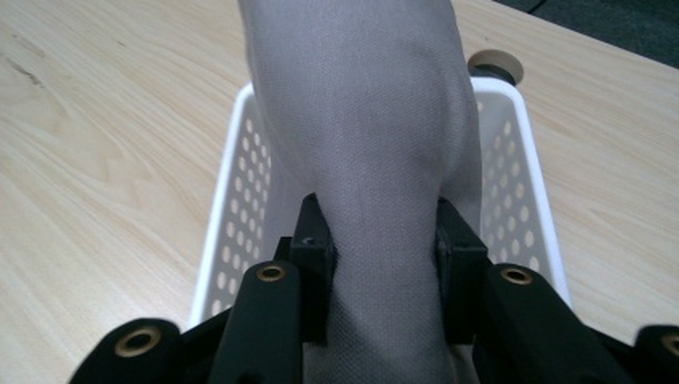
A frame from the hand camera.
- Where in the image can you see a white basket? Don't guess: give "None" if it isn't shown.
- (241, 200)
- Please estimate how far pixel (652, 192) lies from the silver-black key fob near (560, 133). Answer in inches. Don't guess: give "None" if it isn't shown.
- None
